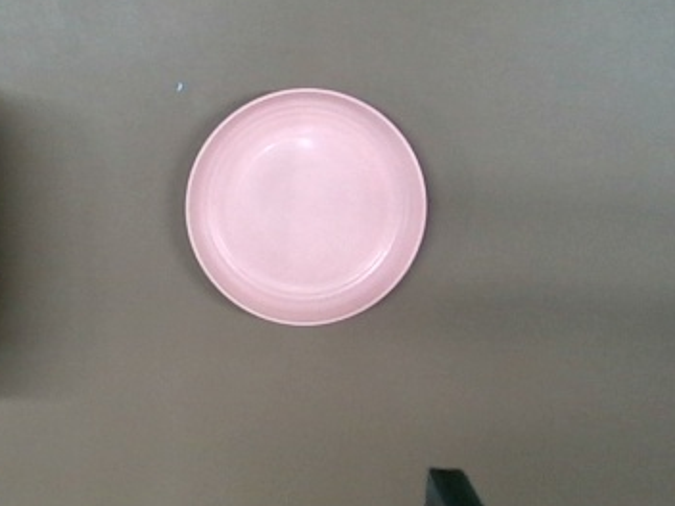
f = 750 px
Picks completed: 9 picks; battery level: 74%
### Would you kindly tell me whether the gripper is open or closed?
I'm afraid I can't tell, as only a small dark tip that may be part of the gripper is visible at the bottom edge.

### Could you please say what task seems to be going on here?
No clear task can be made out, though the camera may be positioned over the tableware to pick it up or place something on it.

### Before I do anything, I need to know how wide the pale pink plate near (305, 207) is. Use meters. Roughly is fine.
0.20 metres

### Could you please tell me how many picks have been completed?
9 picks

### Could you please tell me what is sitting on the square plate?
The plate is round, and it's empty.

